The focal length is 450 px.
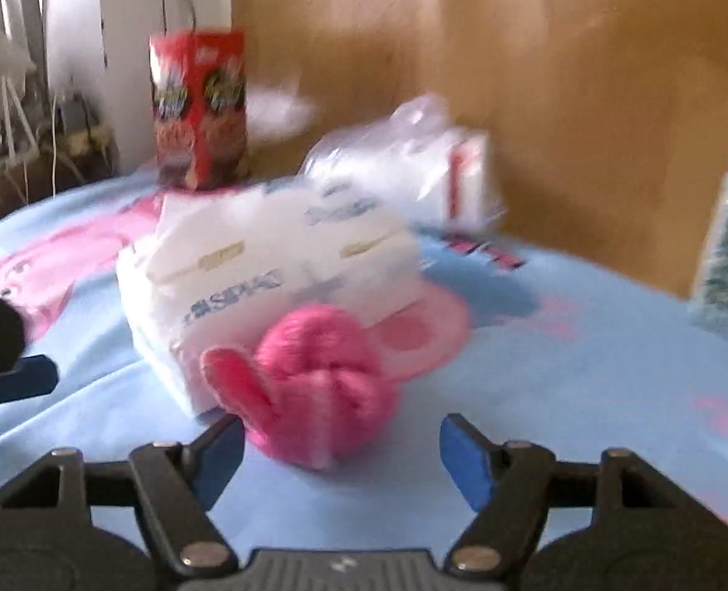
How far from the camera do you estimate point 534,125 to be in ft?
1.235

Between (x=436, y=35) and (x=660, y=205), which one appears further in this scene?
(x=436, y=35)

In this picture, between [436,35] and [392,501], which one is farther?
[436,35]

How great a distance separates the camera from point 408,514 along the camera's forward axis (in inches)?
5.87

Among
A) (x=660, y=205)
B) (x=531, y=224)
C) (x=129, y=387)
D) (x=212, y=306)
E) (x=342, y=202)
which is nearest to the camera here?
(x=212, y=306)

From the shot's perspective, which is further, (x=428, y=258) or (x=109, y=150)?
(x=109, y=150)

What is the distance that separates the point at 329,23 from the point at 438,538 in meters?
0.525

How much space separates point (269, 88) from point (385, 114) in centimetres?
19.5

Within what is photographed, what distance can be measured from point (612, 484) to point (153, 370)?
20.6 cm

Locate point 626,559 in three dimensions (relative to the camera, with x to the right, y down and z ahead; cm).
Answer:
(3.8, 3.6, 4.9)

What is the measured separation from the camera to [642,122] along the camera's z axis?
1.018 ft

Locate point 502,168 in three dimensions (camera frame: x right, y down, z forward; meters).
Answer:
(0.133, -0.122, 0.415)

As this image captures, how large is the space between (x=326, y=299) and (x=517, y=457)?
0.145 m

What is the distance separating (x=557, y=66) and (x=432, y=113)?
125 millimetres

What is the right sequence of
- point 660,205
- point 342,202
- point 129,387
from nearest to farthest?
point 129,387
point 342,202
point 660,205

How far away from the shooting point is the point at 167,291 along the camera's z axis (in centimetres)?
17.2

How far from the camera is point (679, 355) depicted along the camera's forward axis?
23.3 cm

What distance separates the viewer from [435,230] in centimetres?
35.8

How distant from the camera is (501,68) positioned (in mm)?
373

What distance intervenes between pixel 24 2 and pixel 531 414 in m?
1.138

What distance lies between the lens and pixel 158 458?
81 mm

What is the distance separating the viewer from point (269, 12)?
515mm

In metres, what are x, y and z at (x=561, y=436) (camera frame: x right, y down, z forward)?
(0.087, 0.061, 0.181)
